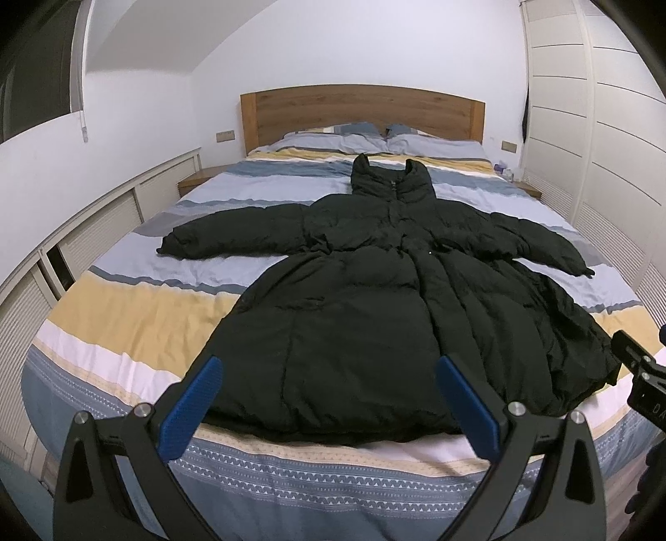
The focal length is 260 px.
> Depth to the bed at (125, 325), please. (Unit: millimetres)
344 mm.
> How far do you reckon pixel (390, 491) is from the headboard at (362, 112) (millimetres)?
1965 mm.
> What distance separates pixel (348, 494) from the bed at (125, 325) (millimetres)?
432 mm.
> Estimate the camera's range to the black coat at (375, 316). (Unit: millimetres)
292 mm.
> If I drew a straight line from the black coat at (375, 316) to pixel (204, 289), how long would it be (millimetres)?
315 mm.
> Quick one: depth of pixel (348, 494) (millimetres)?
176 mm.
> Identify the one closer to the camera: the headboard at (362, 112) or pixel (538, 286).
Pixel (538, 286).
